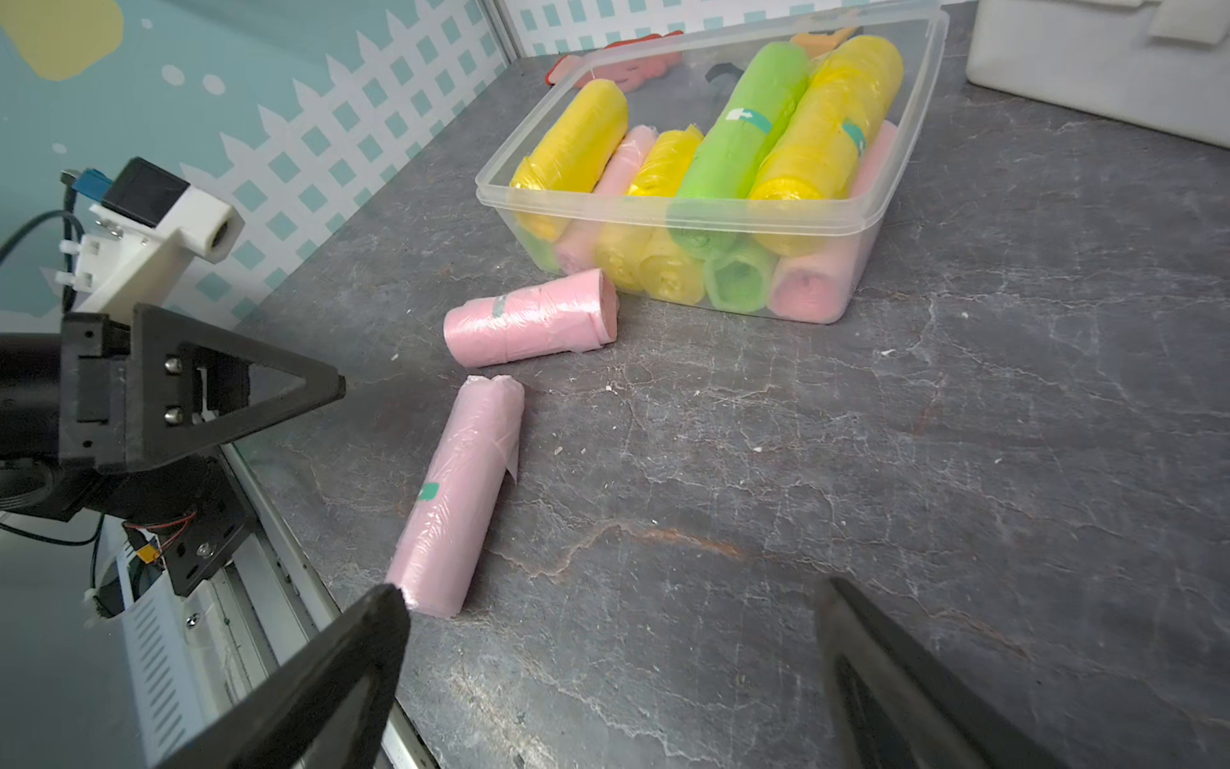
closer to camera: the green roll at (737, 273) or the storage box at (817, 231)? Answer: The storage box, I think.
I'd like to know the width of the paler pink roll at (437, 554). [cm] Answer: The paler pink roll at (437, 554): about 4.4 cm.
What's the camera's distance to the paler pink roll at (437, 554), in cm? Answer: The camera is 24.3 cm from the paler pink roll at (437, 554).
